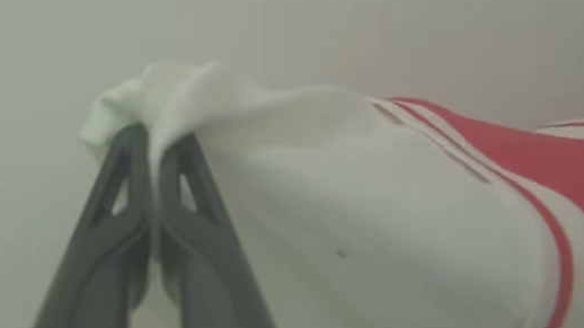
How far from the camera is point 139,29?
26.3cm

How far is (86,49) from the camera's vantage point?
10.08 inches

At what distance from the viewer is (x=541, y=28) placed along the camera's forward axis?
342 millimetres

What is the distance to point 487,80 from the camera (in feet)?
1.107

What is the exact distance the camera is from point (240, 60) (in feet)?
0.941

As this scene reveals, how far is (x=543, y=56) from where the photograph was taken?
13.66 inches

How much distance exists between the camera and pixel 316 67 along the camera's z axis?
30.0cm
